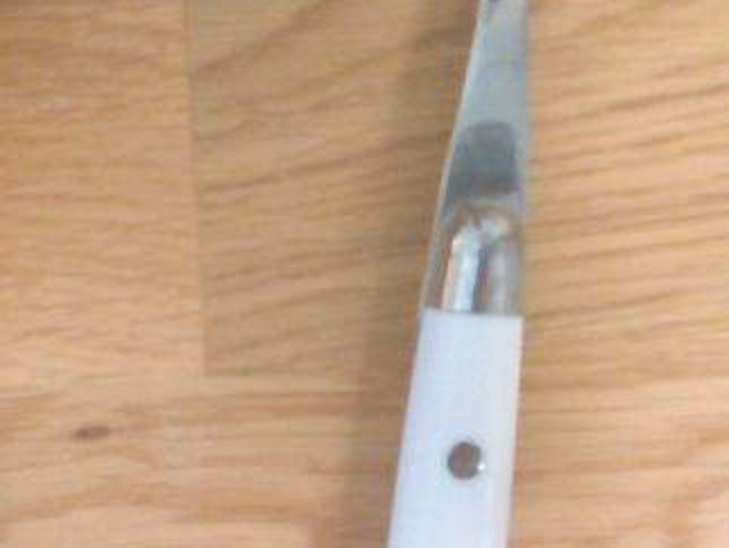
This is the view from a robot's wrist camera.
Q: How far is it from pixel [569, 358] over to the point seen at [462, 440]? Give it in centimeters. Reply in plain English.
A: The real-world distance between pixel [569, 358] and the point seen at [462, 440] is approximately 2.3cm.
Q: Tell me the distance from the camera to the point seen at [462, 440]. Give it in centimeters. Reply in plain English.
A: The distance from the camera to the point seen at [462, 440] comes out to 18.8cm.
Q: does pixel [641, 361] exceed 14cm in distance from the camera
Answer yes or no.
A: yes
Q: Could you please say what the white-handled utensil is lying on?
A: The white-handled utensil is lying on a wooden surface.
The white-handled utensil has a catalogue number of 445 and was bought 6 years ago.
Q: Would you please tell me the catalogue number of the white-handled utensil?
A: The catalogue number of the white-handled utensil is 445.
Q: distance camera pixel [569, 358]
Give it in centimeters. Reply in plain English.
A: Measured from the camera, pixel [569, 358] is 20.1cm away.
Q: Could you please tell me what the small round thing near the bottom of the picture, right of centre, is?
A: A round metallic rivet
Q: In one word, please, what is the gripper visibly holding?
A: Nothing
